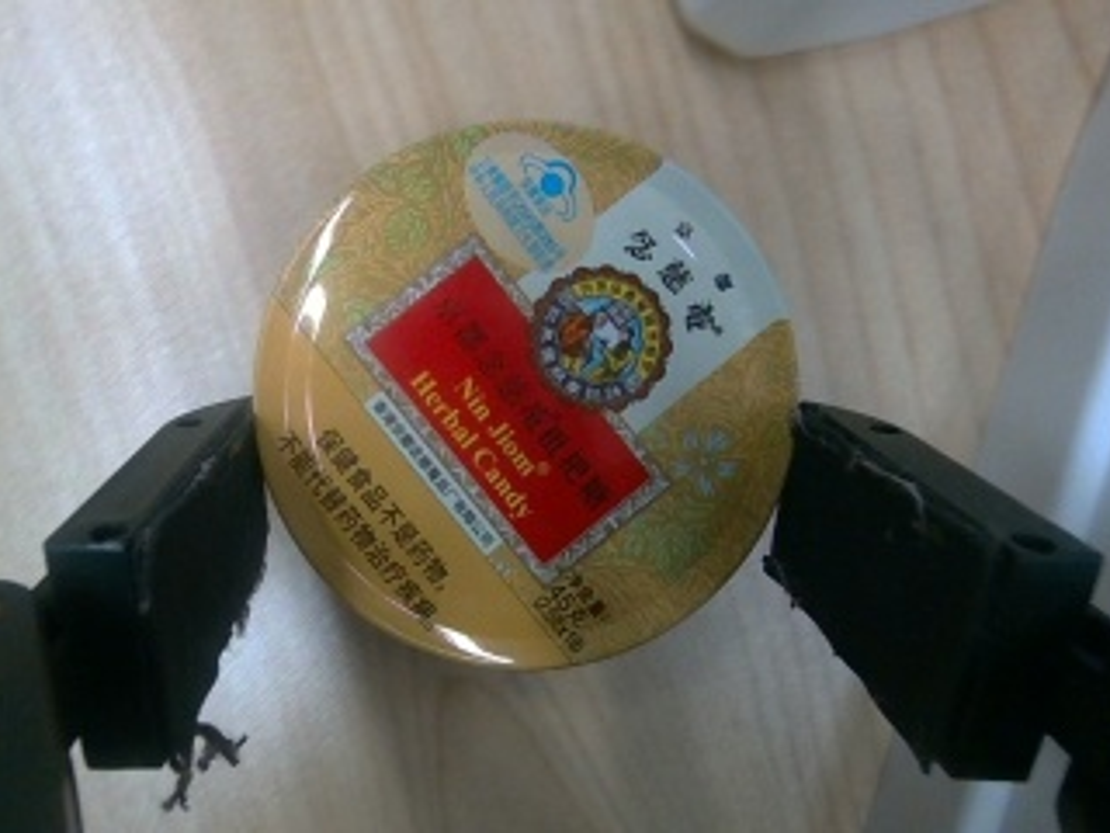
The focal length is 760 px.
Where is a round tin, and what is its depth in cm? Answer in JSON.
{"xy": [525, 390], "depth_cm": 8.2}
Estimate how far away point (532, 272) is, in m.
0.081
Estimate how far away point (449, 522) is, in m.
0.082
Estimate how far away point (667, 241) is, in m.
0.082
